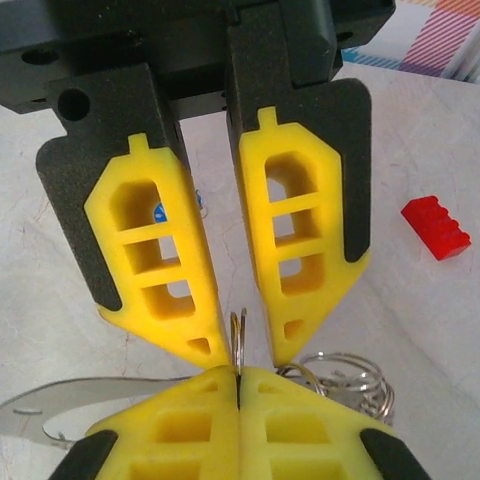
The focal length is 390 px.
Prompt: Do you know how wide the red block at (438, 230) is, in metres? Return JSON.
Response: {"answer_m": 0.033}

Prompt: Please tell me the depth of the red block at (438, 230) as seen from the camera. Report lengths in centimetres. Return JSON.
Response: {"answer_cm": 37.7}

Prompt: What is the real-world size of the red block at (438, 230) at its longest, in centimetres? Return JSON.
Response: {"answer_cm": 6.8}

